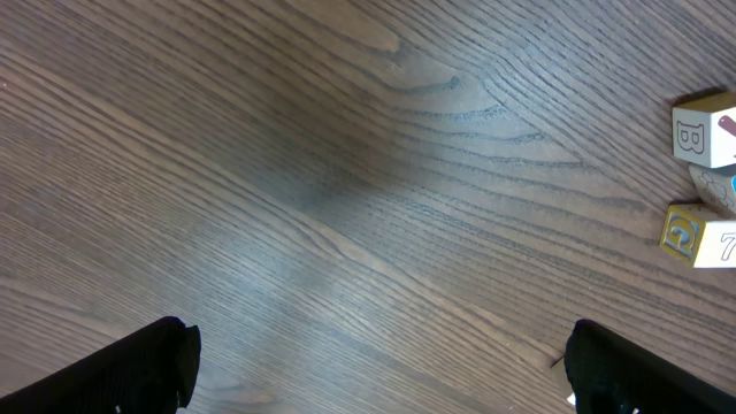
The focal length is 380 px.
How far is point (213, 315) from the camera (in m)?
0.28
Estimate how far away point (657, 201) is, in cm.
23.6
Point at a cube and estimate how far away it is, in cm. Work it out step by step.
Position in the image: (704, 119)
Opposite edges: (704, 98), (704, 166)
Apparent size = 166 − 98 = 68 px
Physical size ≈ 3.7 cm
Distance from the camera = focal length × physical size ÷ apparent size = 380 × 3.7 ÷ 68 = 20.7 cm
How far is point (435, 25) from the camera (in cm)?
20.6
